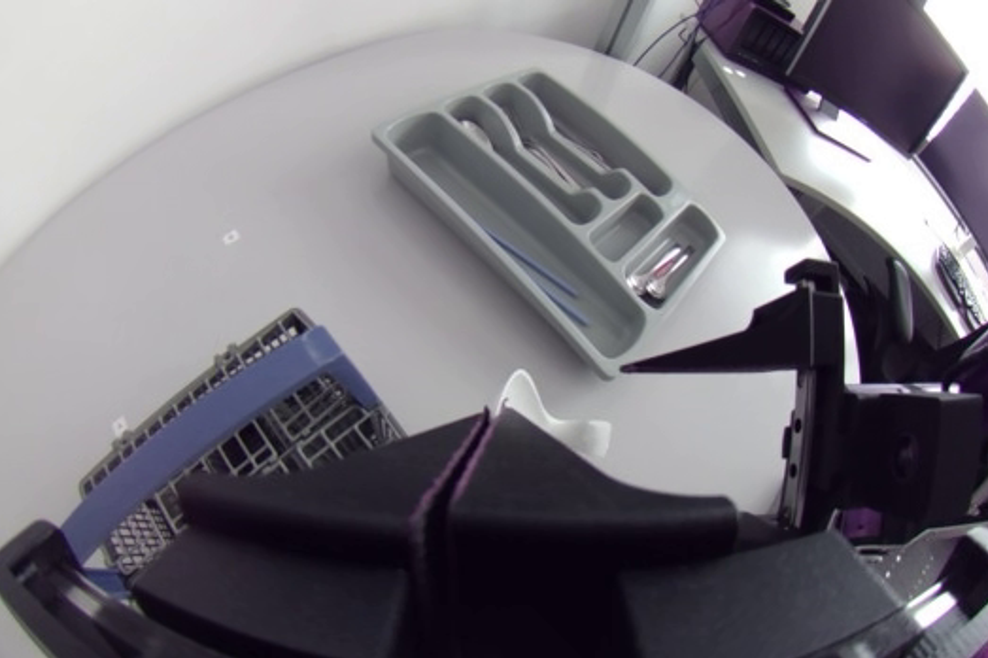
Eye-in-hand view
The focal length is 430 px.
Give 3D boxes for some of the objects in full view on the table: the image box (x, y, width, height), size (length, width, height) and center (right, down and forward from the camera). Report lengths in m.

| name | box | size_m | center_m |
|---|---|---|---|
| gray cutlery tray | [372, 72, 353, 306] | [0.362, 0.301, 0.058] | [0.077, -0.159, 0.467] |

